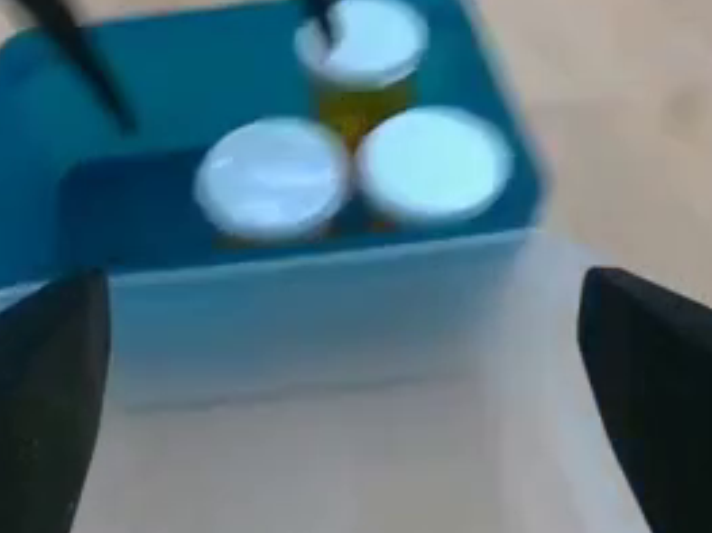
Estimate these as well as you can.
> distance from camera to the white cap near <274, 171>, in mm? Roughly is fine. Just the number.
277
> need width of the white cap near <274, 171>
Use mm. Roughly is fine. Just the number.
48
